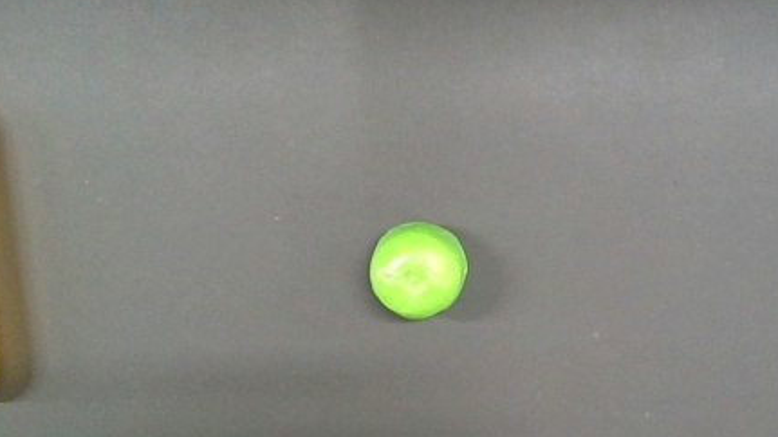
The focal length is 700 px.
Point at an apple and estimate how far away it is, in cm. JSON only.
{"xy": [419, 271], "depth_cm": 54.0}
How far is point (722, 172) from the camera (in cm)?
58.9
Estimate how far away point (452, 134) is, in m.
0.587
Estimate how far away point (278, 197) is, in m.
0.597
